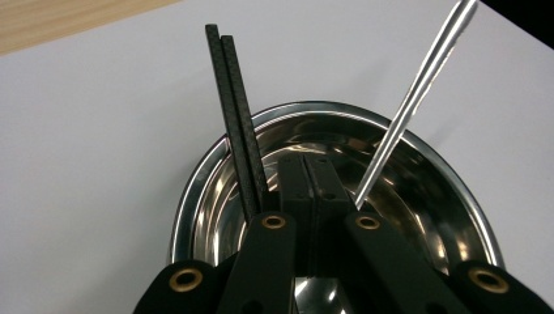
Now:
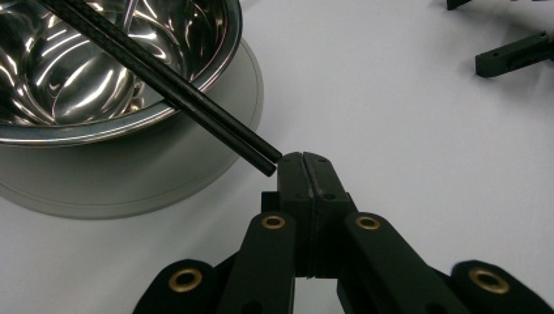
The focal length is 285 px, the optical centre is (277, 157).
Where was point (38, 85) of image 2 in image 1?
hidden
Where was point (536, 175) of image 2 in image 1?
out of view
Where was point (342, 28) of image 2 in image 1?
[514, 196]
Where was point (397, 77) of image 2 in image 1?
out of view
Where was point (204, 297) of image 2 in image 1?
on the gripper
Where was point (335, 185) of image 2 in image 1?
on the gripper
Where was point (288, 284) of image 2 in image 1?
on the gripper
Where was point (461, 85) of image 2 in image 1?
out of view
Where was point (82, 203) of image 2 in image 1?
out of view
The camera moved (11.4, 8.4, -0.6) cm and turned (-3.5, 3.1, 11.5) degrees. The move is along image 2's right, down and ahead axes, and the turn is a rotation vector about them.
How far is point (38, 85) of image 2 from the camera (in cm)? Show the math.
Same point in image 1: hidden, so can't triangulate
Depth ≈ 14.6 cm
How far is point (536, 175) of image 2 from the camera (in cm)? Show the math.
Same point in image 1: out of view, so can't triangulate
Depth ≈ 18.7 cm
